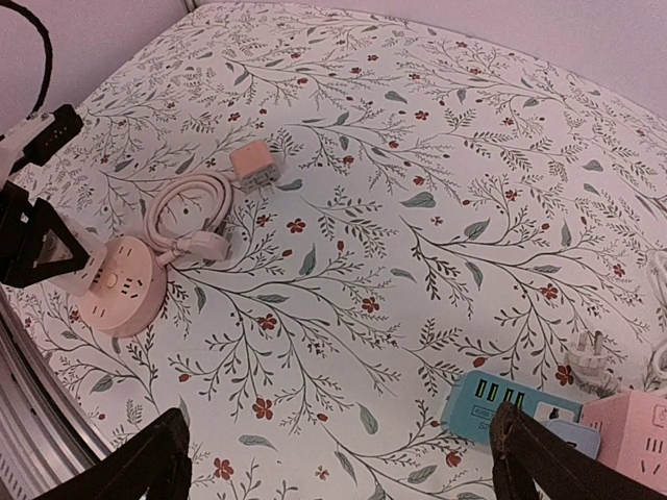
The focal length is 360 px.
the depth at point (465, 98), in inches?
Around 15.7 in.

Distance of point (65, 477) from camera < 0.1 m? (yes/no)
No.

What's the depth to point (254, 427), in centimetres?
Around 25.4 cm.

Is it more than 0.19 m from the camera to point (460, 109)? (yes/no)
Yes.

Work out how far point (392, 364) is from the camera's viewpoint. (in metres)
Around 0.267 m.

